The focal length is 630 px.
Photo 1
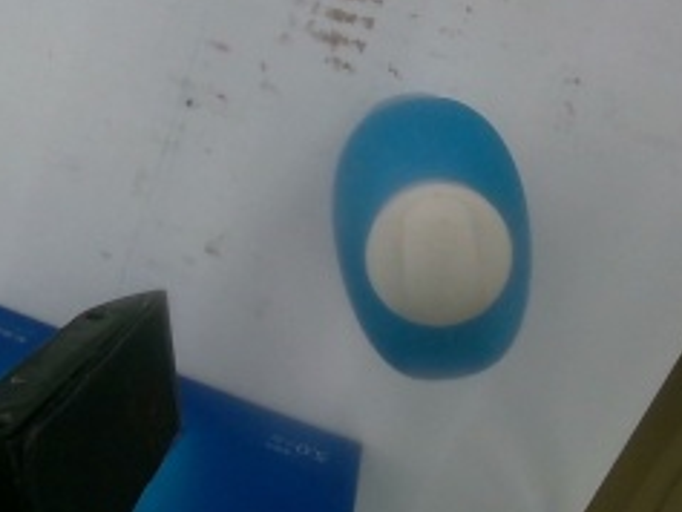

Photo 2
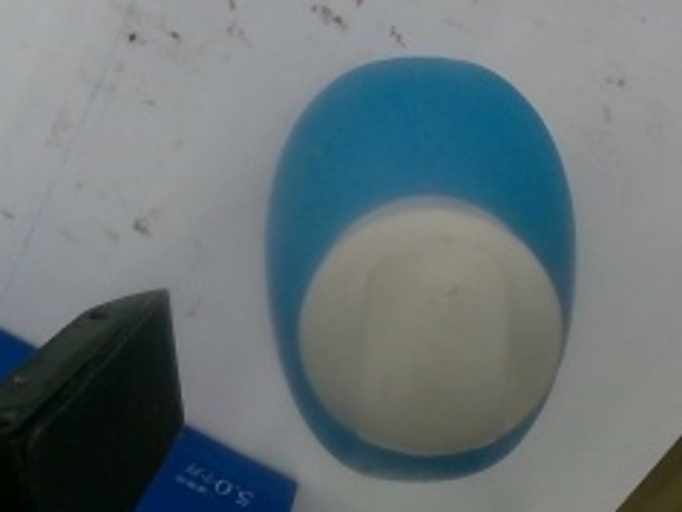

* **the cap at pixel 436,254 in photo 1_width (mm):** 31
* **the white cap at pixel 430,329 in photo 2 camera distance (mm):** 67
